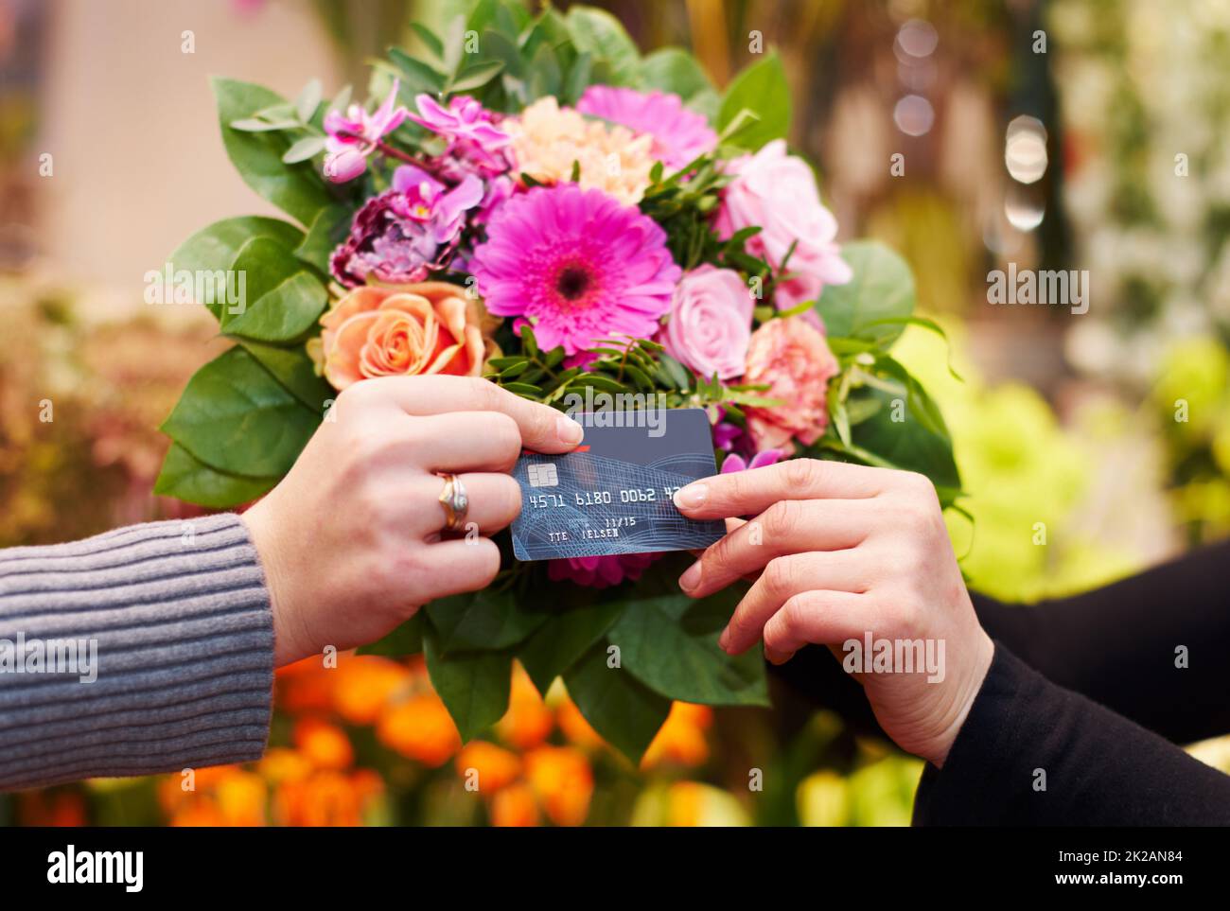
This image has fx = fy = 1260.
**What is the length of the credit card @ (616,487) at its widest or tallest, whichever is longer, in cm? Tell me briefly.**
Best guess, 8.4 cm.

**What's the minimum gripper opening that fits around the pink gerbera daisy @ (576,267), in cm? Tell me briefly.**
The pink gerbera daisy @ (576,267): about 8.1 cm.

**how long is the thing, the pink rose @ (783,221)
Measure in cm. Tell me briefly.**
Somewhere around 6.6 cm.

